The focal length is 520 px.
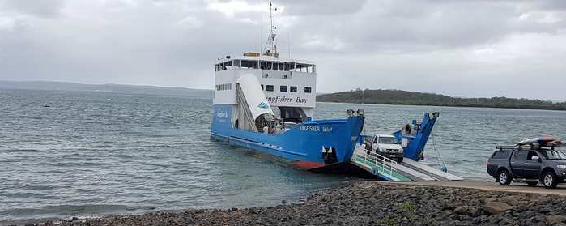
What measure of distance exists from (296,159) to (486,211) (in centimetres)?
1633

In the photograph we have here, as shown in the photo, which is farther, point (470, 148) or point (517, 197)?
point (470, 148)

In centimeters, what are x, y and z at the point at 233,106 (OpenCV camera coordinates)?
(-349, -46, 3706)

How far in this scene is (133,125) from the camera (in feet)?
190

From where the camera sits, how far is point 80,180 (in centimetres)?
2299

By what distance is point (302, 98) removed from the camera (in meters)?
35.0

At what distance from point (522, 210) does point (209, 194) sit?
12694 millimetres

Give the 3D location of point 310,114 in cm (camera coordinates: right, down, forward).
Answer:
(195, 11, 3636)

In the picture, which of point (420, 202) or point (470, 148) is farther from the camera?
point (470, 148)

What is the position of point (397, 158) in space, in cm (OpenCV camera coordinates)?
(561, 221, 2497)

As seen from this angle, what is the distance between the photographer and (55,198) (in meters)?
19.1

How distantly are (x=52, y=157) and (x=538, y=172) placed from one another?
25360 millimetres

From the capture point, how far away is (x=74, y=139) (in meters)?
40.3

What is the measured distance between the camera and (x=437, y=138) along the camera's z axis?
52.6 m

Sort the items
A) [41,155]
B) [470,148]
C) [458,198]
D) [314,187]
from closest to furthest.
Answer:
[458,198]
[314,187]
[41,155]
[470,148]

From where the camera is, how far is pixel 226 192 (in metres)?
21.1

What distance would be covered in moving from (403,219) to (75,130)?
138 feet

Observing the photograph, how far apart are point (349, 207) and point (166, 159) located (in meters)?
18.0

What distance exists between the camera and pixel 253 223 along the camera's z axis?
1364 centimetres

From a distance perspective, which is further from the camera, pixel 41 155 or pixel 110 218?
pixel 41 155

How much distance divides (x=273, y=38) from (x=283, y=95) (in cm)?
575

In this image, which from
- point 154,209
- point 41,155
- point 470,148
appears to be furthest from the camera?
point 470,148

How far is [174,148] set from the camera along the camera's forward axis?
37.4 meters
